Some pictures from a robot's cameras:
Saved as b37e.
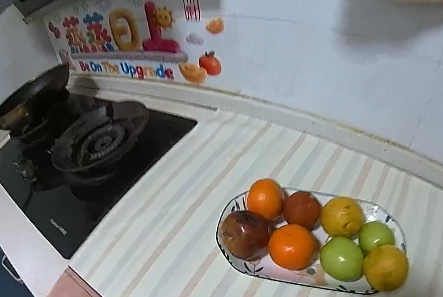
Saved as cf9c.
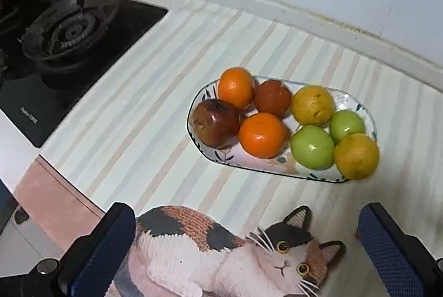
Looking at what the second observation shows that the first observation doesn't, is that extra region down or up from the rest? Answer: down
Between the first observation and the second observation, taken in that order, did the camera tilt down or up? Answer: down
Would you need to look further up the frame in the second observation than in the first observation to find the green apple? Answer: yes
